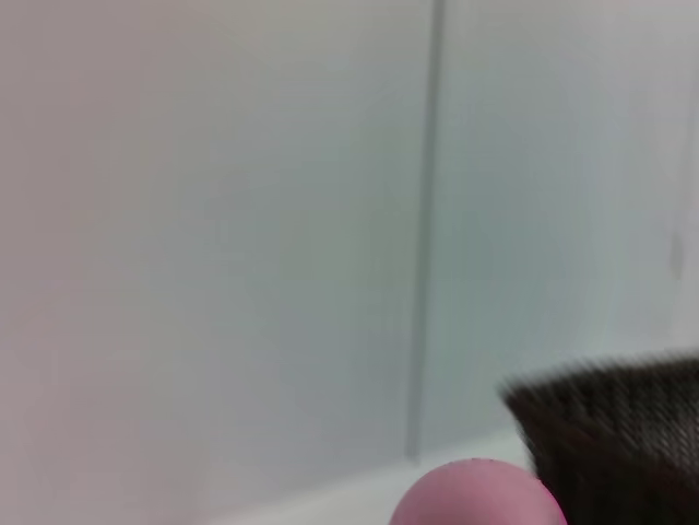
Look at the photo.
> How much farther than the spot at pixel (x=244, y=141) is the spot at pixel (x=635, y=281) from the camera, in mm? Answer in JSON.
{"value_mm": 292}
> How far into the scene is the spot at pixel (x=244, y=137), counting from the camera, in mm? Answer in JSON.
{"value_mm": 433}
> Depth estimate for the spot at pixel (x=285, y=301), please. Give it in mm. Answer in JSON.
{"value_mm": 477}
> Farther one, the spot at pixel (x=431, y=360) or the spot at pixel (x=382, y=72)? Answer in JSON.
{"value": "spot at pixel (x=431, y=360)"}
> What's the z-distance of the spot at pixel (x=202, y=245) from the camera, in mm? Answer in JSON.
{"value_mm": 431}
